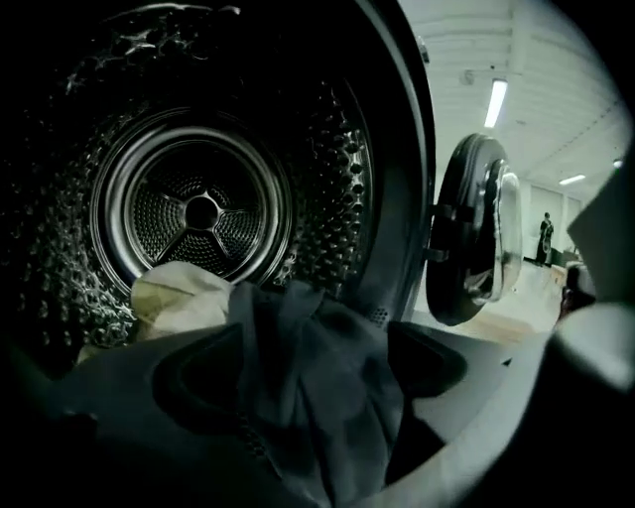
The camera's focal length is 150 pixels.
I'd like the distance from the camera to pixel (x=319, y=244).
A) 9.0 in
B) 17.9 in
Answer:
B
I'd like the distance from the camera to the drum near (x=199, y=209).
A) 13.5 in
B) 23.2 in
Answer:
A
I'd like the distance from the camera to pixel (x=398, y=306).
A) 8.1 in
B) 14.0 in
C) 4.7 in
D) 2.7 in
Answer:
A
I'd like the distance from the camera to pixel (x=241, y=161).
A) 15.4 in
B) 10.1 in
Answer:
A
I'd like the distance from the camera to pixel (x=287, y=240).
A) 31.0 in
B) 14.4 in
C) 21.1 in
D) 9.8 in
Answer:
C
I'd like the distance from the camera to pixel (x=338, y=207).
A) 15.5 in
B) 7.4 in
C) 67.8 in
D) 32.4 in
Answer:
A
